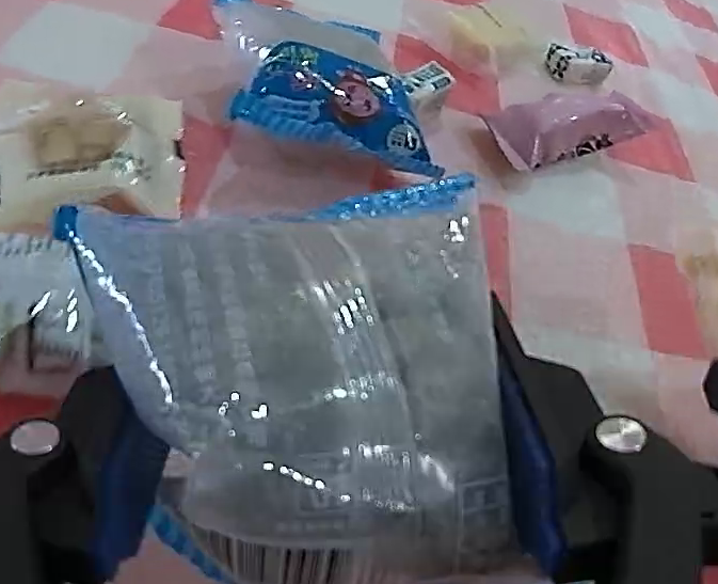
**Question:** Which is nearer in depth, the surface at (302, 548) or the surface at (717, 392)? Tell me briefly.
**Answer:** The surface at (302, 548), I think.

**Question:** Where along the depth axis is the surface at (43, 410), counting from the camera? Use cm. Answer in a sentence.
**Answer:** It's 15.6 cm away.

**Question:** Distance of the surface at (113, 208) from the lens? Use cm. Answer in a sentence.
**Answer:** That's 18.3 cm.

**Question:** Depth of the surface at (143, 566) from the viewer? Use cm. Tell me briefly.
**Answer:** Depth: 14.2 cm.

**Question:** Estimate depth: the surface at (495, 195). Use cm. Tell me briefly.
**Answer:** Roughly 25.7 cm from the viewpoint.

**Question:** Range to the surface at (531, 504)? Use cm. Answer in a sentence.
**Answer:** I'd estimate 8.5 cm.

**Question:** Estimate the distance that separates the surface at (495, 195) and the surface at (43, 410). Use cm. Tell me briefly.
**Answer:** ~18.3 cm

